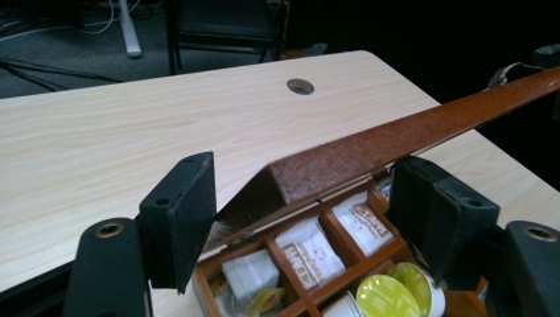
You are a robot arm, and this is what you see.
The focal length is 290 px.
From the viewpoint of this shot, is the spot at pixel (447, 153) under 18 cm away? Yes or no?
no
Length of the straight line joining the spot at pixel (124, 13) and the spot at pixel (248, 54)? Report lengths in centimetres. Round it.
about 75 cm
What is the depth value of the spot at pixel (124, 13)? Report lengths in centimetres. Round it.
about 166 cm
